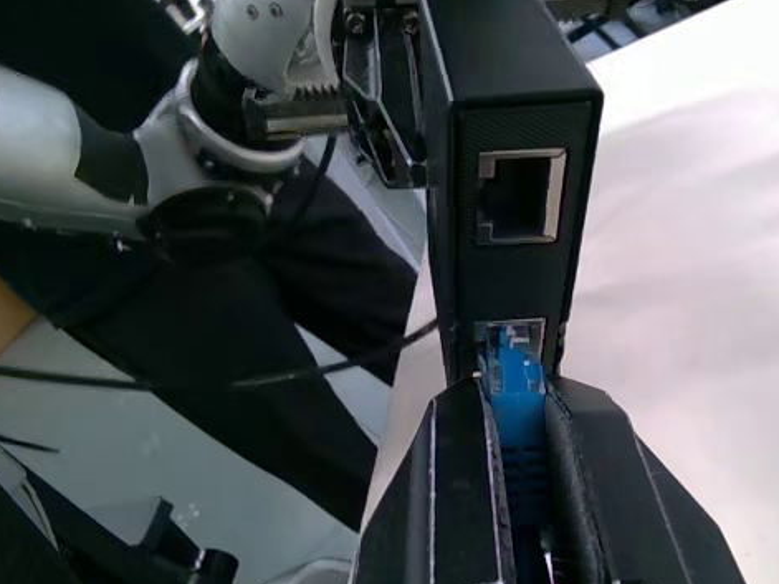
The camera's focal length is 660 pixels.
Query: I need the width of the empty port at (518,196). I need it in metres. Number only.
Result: 0.011
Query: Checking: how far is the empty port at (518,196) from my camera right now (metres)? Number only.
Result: 0.086
